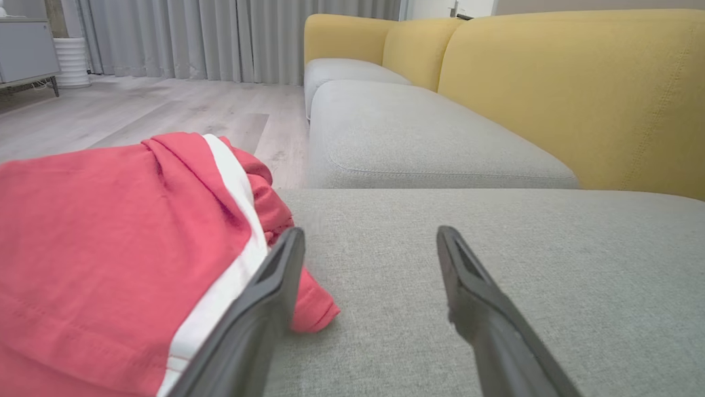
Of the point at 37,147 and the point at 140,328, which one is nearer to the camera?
the point at 140,328

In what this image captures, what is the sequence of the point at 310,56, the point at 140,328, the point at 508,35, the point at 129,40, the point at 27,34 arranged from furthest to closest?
1. the point at 129,40
2. the point at 310,56
3. the point at 27,34
4. the point at 508,35
5. the point at 140,328

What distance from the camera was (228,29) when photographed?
3.143 m

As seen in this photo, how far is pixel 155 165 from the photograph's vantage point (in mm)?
219

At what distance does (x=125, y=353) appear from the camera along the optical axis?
0.424ft

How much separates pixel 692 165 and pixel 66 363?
95.7 cm

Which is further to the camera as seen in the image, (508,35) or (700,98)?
(508,35)

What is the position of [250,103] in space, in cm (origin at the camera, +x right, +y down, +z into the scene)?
(-74.6, -69.9, 250.0)

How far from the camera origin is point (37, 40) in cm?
203.0

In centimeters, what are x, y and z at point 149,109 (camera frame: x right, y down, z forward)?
(-126.2, -55.4, 211.6)

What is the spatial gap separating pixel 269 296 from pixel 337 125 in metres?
0.729

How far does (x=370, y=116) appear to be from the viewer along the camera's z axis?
822 mm

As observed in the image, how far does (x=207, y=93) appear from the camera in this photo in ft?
8.981

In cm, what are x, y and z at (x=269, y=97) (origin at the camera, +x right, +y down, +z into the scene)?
(-66.5, -81.7, 274.0)

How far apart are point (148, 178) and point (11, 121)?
2.283 metres

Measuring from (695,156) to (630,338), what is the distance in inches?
26.33

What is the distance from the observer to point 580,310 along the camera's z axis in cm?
23.1

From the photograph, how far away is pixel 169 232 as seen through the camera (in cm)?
17.1

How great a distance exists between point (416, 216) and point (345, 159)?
0.300m

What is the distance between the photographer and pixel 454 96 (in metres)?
1.387

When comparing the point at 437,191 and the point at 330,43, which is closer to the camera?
the point at 437,191

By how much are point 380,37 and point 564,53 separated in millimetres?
1966

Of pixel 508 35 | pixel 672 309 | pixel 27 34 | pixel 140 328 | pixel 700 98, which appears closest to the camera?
pixel 140 328
